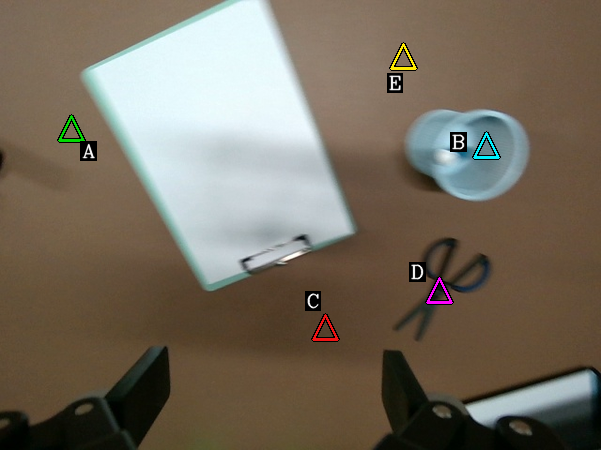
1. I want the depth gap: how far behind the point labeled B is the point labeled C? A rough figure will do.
118 mm
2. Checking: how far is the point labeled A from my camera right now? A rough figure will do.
433 mm
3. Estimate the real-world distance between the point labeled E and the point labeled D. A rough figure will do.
313 mm
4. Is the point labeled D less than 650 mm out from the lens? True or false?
true
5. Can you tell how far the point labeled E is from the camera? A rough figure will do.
419 mm
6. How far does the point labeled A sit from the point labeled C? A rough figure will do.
421 mm
